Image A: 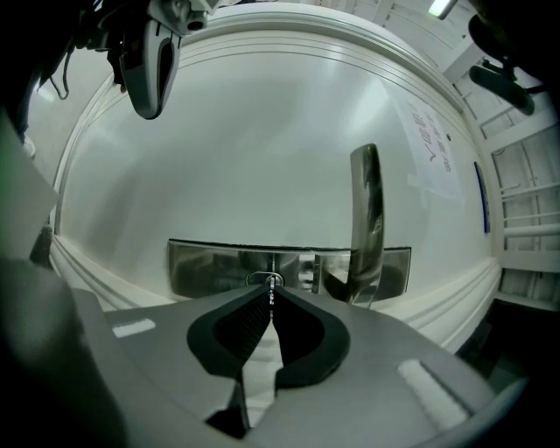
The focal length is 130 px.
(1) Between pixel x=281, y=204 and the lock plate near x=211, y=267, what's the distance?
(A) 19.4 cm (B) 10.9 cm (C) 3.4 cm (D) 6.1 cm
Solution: B
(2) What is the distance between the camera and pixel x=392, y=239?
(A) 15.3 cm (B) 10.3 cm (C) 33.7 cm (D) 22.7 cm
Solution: A
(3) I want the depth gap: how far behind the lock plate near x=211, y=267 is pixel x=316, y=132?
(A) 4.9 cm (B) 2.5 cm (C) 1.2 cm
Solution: B
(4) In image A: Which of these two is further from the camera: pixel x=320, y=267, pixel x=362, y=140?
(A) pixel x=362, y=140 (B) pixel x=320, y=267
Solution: A
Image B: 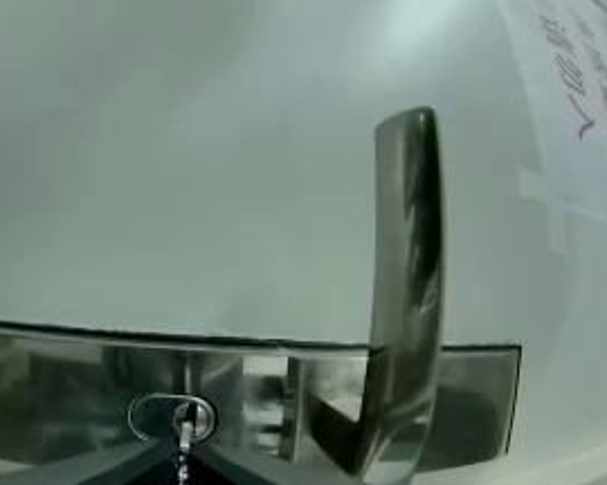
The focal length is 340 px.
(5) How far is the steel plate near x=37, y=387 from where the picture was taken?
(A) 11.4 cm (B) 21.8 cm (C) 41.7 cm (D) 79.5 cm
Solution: A
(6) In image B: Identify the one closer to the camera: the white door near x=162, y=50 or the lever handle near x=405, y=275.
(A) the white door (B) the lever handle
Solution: B
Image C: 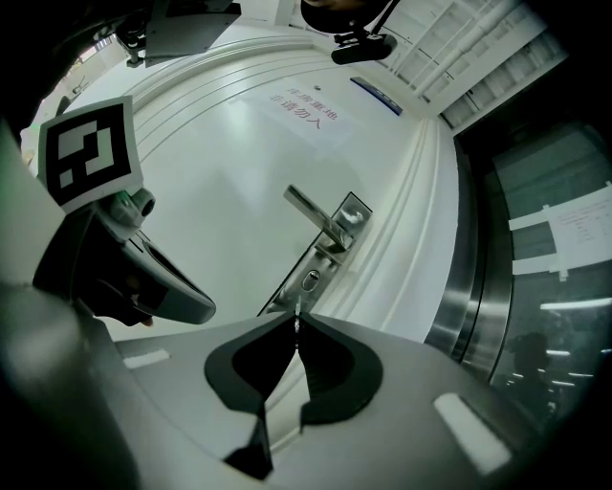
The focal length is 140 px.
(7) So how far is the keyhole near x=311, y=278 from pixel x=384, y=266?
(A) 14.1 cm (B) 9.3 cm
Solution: A
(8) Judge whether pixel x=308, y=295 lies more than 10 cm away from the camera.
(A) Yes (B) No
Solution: A
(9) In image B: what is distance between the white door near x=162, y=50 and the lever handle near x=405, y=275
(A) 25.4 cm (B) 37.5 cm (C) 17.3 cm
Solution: C
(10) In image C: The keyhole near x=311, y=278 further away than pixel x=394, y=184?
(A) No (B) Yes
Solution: A
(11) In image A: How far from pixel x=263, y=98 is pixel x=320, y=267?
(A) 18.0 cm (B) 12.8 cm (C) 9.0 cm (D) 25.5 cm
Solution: D
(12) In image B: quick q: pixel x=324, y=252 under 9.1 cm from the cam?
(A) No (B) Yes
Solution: A
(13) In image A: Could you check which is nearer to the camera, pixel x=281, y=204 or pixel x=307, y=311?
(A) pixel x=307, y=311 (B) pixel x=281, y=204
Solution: A
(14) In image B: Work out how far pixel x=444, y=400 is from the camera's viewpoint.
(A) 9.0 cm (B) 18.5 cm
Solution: B
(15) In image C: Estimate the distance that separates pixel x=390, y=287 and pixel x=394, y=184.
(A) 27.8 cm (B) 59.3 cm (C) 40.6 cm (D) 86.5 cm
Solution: A
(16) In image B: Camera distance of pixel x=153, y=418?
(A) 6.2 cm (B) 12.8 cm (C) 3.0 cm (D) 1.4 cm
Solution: B
